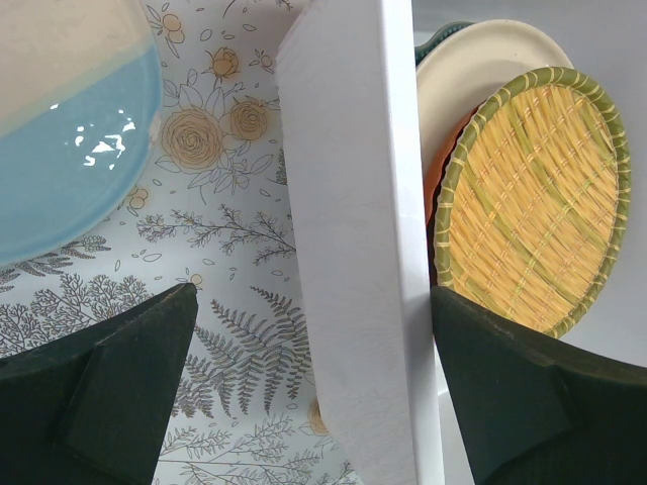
Q1. What's the range from the camera to the pale blue plate at (62, 152)?
A1. Its depth is about 0.226 m.

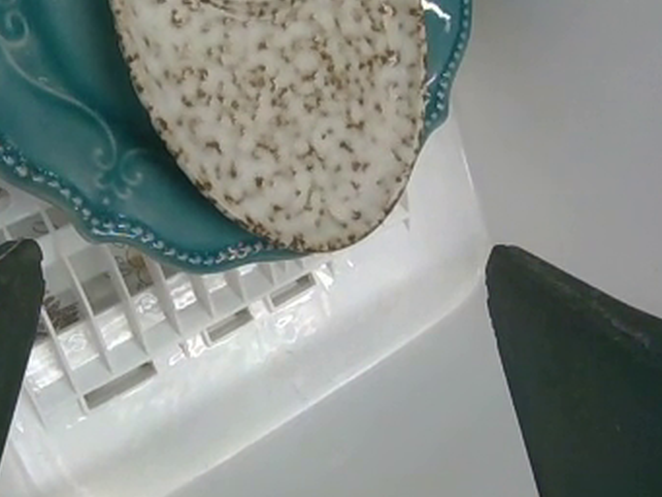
Q2. What's the range from the camera to pixel (583, 14)?
A2. Its depth is about 0.280 m.

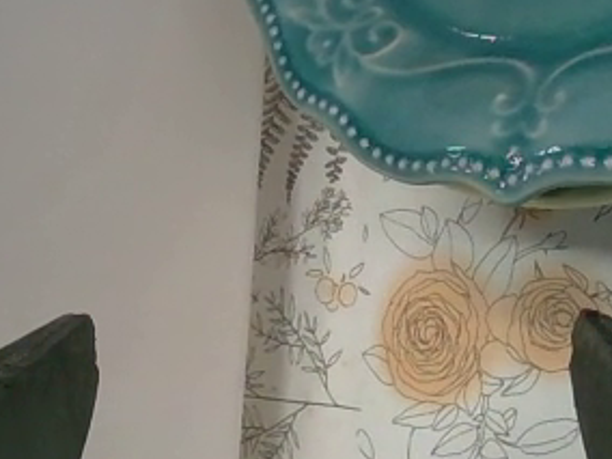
Q3. What's the range from the camera to pixel (192, 442)?
A3. Its depth is about 0.258 m.

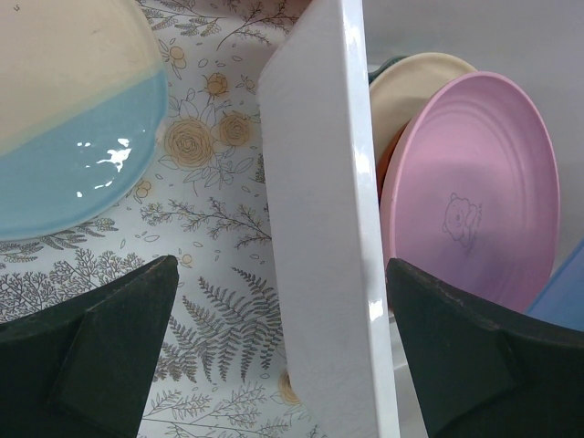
Q4. What's the range from the camera to the pink plate at (474, 192)?
A4. Its depth is about 0.257 m.

